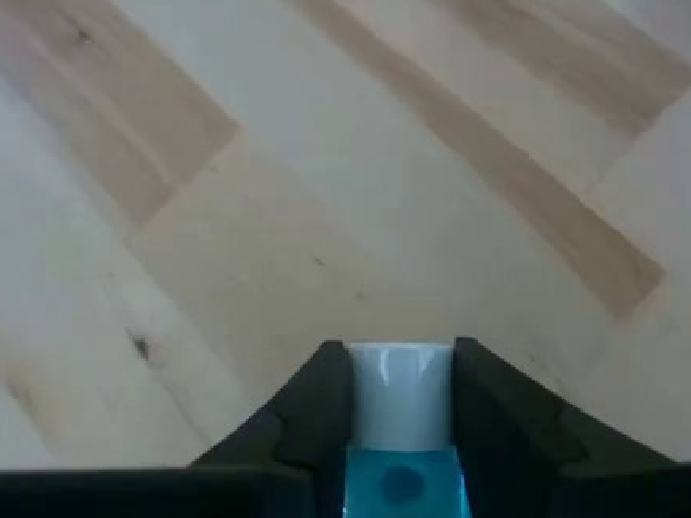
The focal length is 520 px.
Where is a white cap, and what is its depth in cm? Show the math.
Position in the image: (399, 391)
Opposite edges: (401, 344), (401, 450)
Apparent span = 450 - 344 = 106 px
True span ~ 1.9 cm
Depth = focal length * true span / apparent span = 520 * 1.9 / 106 = 9.3 cm
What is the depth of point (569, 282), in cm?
11.6
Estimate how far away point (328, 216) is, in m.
0.127
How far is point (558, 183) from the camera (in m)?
0.121
